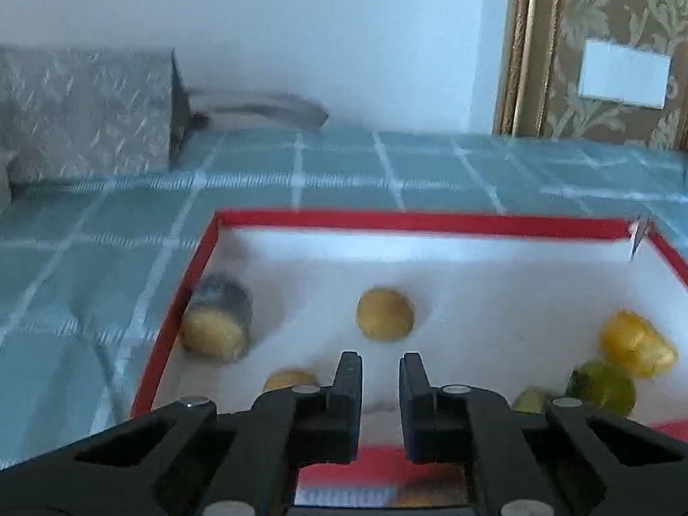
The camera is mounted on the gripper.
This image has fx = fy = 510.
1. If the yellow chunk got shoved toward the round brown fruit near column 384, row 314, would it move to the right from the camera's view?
no
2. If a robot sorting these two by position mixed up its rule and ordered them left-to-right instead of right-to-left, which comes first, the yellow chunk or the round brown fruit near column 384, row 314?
the round brown fruit
